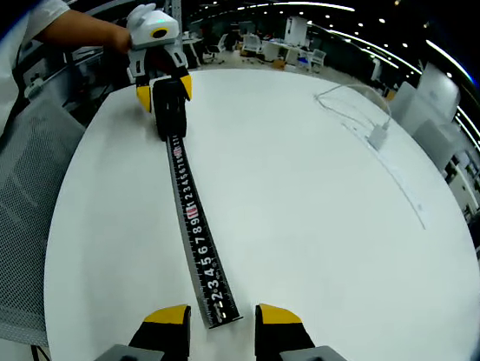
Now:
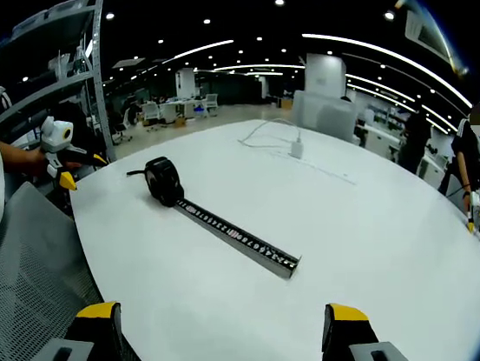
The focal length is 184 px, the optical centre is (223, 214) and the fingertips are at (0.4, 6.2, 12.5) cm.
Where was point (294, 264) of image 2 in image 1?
[227, 317]
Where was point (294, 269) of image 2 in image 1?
[226, 324]
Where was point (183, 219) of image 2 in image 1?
[162, 160]
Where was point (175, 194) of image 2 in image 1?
[176, 128]
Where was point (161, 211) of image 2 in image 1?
[151, 143]
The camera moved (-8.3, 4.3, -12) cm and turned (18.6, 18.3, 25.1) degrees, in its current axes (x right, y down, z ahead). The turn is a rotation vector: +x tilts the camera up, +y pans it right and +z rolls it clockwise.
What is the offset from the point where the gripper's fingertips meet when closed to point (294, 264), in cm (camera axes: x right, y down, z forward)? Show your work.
Same point in image 1: (227, 317)
Lens distortion: large, but it has little effect on this depth
Without the rotation = (227, 317) rotated by (-18.6, -18.3, -25.1) degrees = (234, 414)
Shift in y = 414 − 264 = 150 px
Pixels from centre = 414 − 214 = 200 px
Depth = (focal length × move down − pixels from centre × move ahead) / shift = (184 × 4.3 − 200 × (-12)) / 150 = (791.2 − (-2400)) / 150 = 3191.2 / 150 = 21.3 cm
Right of the camera ≈ 8.9 cm
Down from the camera ≈ 6.3 cm
Offset = (right, down, depth) − fingertips = (8.9, 6.3, 21.3) − (0.4, 6.2, 12.5) = (8.5, 0.1, 8.8) cm
Would closing now pinch that exact spot? no
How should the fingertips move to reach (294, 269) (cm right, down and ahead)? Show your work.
Same point in image 1: (226, 324)
Lens distortion: large, but it has little effect on this depth
Without the rotation = (226, 324) rotated by (-18.6, -18.3, -25.1) degrees = (237, 425)
Shift in y = 425 − 269 = 156 px
Pixels from centre = 425 − 214 = 211 px
Depth = (focal length × move down − pixels from centre × move ahead) / shift = (184 × 4.3 − 211 × (-12)) / 156 = (791.2 − (-2532)) / 156 = 3323.2 / 156 = 21.3 cm
Right of the camera ≈ 9.0 cm
Down from the camera ≈ 6.9 cm
Offset = (right, down, depth) − fingertips = (9.0, 6.9, 21.3) − (0.4, 6.2, 12.5) = (8.6, 0.7, 8.8) cm
Would closing now pinch that exact spot? no
